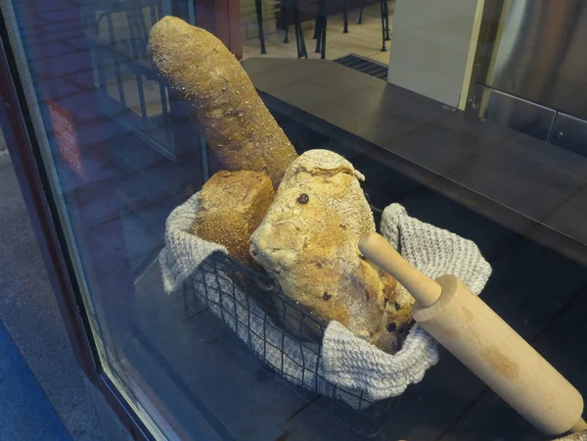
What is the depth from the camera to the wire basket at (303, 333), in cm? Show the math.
Opposite edges: (196, 270), (386, 414)
Actual size across the view ≈ 27.7 cm
Size in the image = √((386 - 196)² + (414 - 270)²) = 238 px
Focal length ≈ 550 px
Distance from the camera = focal length · actual size / size in the image = 550 · 27.7 / 238 = 64.0 cm
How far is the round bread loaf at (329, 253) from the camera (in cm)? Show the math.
Opposite edges: (250, 237), (412, 323)
Actual size across the view ≈ 19.2 cm
Size in the image = √((412 - 250)² + (323 - 237)²) = 183 px
Distance from the camera = focal length · actual size / size in the image = 550 · 19.2 / 183 = 57.7 cm
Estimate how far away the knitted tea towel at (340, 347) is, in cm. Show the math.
Opposite edges: (167, 218), (438, 358)
Actual size across the view ≈ 35.3 cm
Size in the image = √((438 - 167)² + (358 - 218)²) = 305 px
Distance from the camera = focal length · actual size / size in the image = 550 · 35.3 / 305 = 63.7 cm
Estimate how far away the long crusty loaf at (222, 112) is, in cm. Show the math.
Opposite edges: (163, 17), (278, 185)
Actual size across the view ≈ 27.2 cm
Size in the image = √((278 - 163)² + (185 - 17)²) = 204 px
Distance from the camera = focal length · actual size / size in the image = 550 · 27.2 / 204 = 73.3 cm
